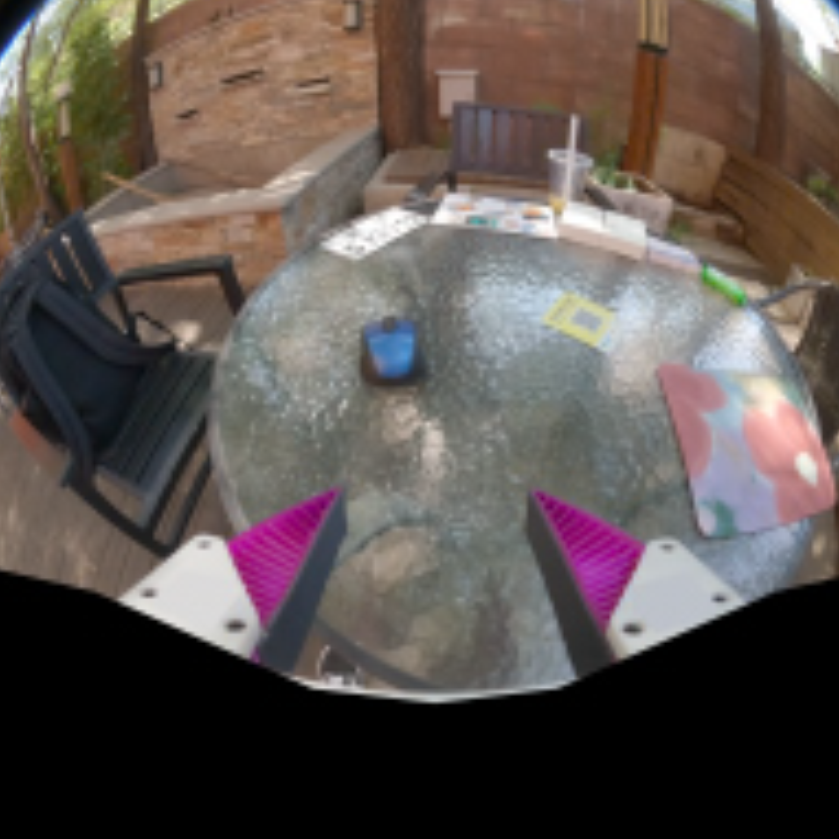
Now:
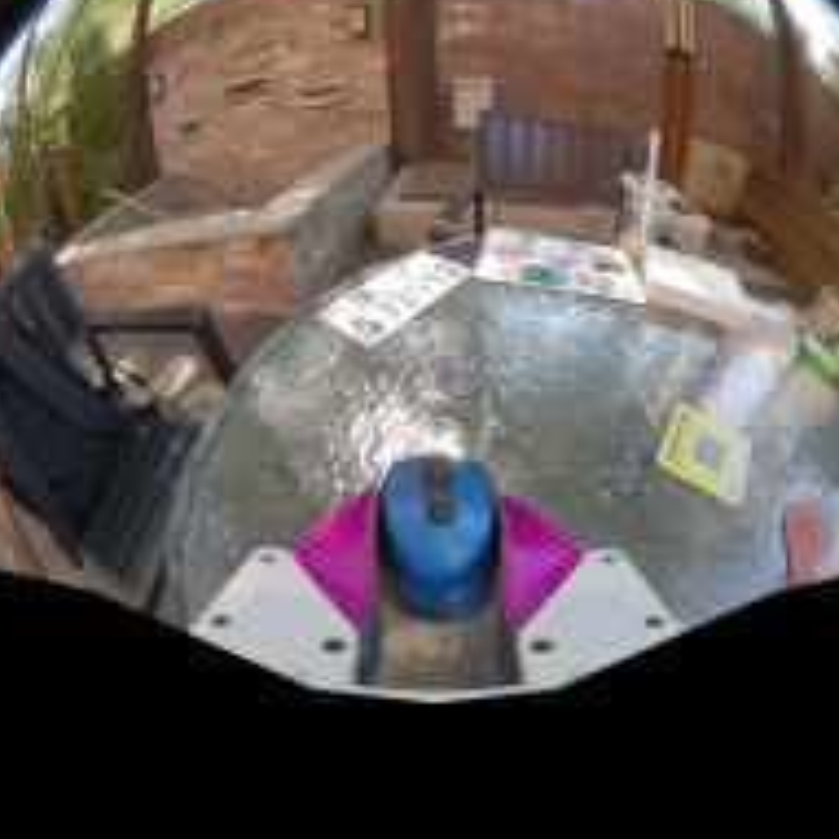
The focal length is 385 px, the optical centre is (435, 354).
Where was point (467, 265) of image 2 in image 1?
[427, 215]
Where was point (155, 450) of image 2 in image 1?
[174, 378]
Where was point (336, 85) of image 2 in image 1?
[327, 76]
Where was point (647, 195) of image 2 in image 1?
[568, 164]
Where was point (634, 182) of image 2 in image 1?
[558, 156]
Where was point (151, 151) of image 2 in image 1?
[149, 138]
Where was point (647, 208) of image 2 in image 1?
[568, 174]
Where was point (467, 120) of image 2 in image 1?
[447, 109]
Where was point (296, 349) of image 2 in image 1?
[306, 263]
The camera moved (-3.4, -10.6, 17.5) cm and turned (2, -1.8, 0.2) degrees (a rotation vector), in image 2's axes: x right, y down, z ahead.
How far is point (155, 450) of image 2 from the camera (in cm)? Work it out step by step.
Match in image 1: (174, 378)
Lens distortion: too large to triangulate
Depth ≈ 59.6 cm
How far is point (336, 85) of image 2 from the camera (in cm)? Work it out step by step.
Match in image 1: (327, 76)
Lens distortion: too large to triangulate
Depth ≈ 242.3 cm
